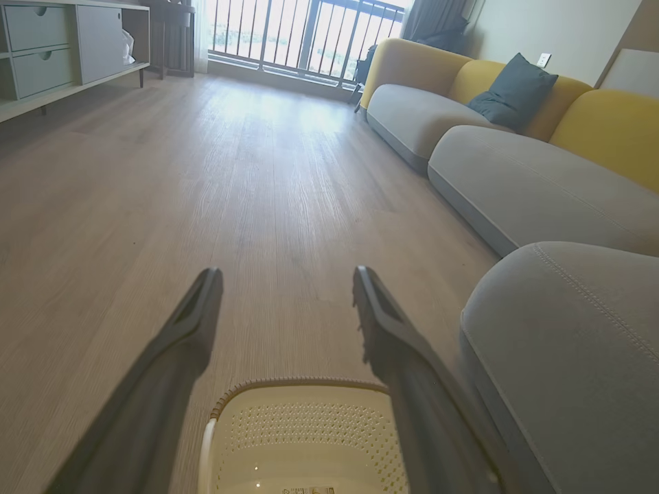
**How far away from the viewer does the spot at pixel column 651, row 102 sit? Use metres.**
~1.358 metres.

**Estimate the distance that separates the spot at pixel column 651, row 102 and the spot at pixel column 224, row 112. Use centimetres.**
~208.6 centimetres.

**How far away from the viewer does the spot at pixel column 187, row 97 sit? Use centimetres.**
~218.0 centimetres.

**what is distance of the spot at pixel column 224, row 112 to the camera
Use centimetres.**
~207.3 centimetres.

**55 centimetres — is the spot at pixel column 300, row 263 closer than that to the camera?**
No.

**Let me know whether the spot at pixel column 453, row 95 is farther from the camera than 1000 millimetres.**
Yes.

